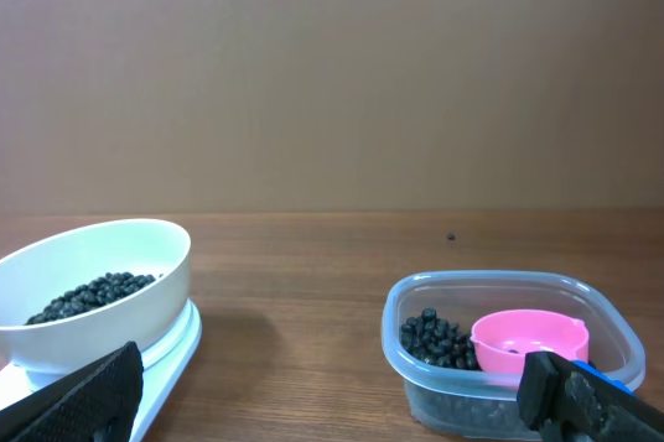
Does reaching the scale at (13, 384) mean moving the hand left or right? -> Left
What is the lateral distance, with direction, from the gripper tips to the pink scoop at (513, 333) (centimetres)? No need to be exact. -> 13cm to the right
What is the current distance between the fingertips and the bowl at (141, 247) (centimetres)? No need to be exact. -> 37cm
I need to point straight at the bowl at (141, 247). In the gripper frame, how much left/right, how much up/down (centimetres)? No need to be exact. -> 20cm to the left and 12cm down
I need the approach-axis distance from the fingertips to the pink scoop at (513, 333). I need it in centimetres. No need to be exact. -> 17cm
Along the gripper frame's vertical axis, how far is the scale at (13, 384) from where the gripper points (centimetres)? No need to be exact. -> 18cm down
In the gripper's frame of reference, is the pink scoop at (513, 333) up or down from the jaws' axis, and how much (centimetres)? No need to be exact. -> 13cm down
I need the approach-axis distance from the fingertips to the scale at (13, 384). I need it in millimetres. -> 163mm
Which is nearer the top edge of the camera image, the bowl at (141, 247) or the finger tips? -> The bowl at (141, 247)
